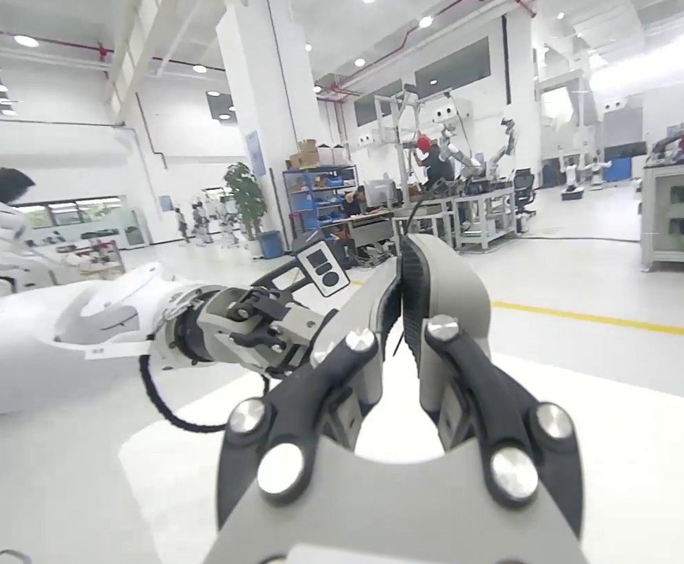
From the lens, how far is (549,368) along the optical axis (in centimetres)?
55.7

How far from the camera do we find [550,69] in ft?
18.365

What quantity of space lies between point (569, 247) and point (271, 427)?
4395 mm

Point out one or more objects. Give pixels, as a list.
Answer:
- zip tie (400, 337)

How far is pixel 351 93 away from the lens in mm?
7106

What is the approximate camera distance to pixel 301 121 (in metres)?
4.997

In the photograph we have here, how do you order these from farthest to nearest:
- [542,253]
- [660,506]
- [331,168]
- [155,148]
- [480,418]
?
[155,148] → [331,168] → [542,253] → [660,506] → [480,418]

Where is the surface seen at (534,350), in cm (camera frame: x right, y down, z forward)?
(118.3, 42.1, 171.3)

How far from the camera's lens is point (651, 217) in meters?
2.201

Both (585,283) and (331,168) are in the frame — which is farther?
(331,168)

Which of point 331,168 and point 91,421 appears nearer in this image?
point 91,421

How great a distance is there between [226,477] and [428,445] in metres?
0.487

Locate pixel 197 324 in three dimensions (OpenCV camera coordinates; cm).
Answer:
(-11.0, 3.2, 27.6)

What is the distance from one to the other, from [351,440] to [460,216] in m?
4.644

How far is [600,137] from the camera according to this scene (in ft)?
17.178

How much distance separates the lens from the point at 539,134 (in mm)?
5597

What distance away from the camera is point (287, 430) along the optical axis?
73 millimetres

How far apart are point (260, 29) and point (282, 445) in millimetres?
6033
